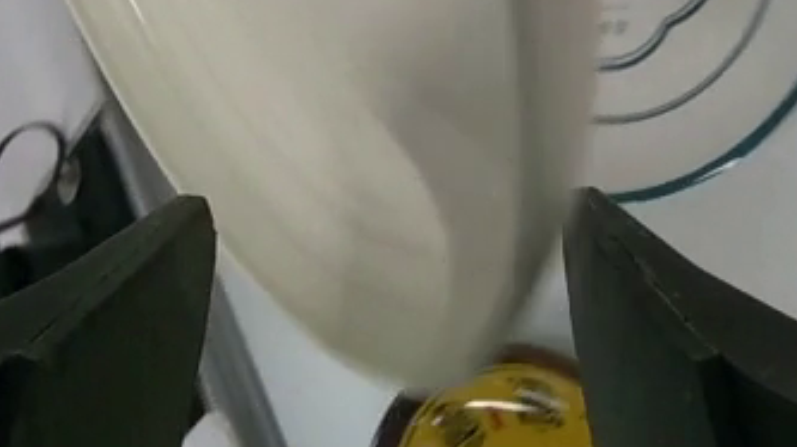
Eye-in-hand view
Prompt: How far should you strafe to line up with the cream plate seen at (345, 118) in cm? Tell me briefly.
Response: Looks like 0.9 cm left.

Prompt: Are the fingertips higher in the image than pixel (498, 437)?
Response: Yes.

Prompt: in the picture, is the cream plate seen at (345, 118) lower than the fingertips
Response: No.

